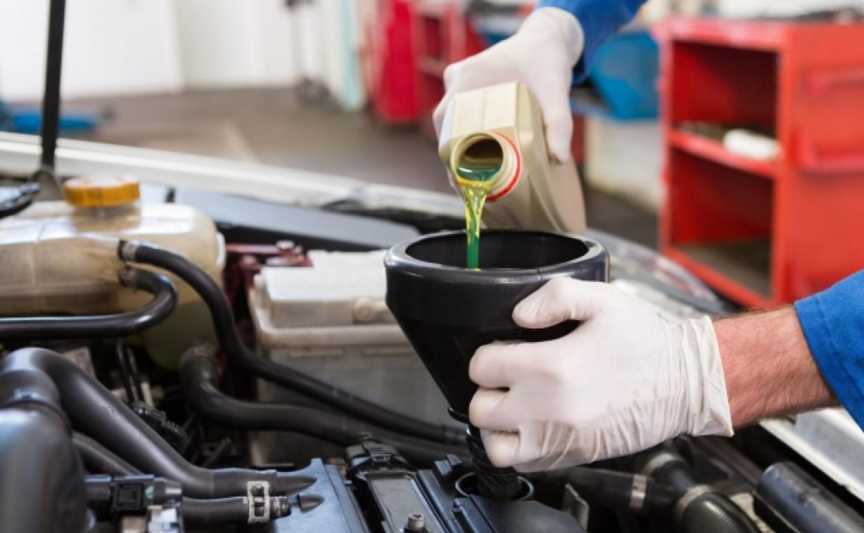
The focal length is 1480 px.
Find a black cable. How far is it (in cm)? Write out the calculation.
Pixel: (268, 365)
Edges: (118, 249), (460, 443)
Size in pixels = √((460 − 118)² + (443 − 249)²) = 393 px
Real size ≈ 31.3 cm
Distance = focal length × real size ÷ size in pixels = 1480 × 31.3 ÷ 393 = 117.9 cm
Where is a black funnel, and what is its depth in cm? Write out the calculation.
Pixel: (478, 296)
Edges: (403, 331), (594, 241)
Size in pixels = √((594 − 403)² + (331 − 241)²) = 211 px
Real size ≈ 14.1 cm
Distance = focal length × real size ÷ size in pixels = 1480 × 14.1 ÷ 211 = 98.9 cm
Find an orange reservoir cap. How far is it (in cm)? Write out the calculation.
Pixel: (101, 191)
Edges: (63, 192), (139, 189)
Size in pixels = √((139 − 63)² + (192 − 189)²) = 76 px
Real size ≈ 6.5 cm
Distance = focal length × real size ÷ size in pixels = 1480 × 6.5 ÷ 76 = 126.6 cm
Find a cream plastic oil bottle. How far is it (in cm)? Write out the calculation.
Pixel: (507, 165)
Edges: (464, 93), (552, 230)
Size in pixels = √((552 − 464)² + (230 − 93)²) = 163 px
Real size ≈ 12.8 cm
Distance = focal length × real size ÷ size in pixels = 1480 × 12.8 ÷ 163 = 116.2 cm
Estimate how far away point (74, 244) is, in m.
1.178
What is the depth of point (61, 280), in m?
1.176
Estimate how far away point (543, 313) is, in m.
0.955
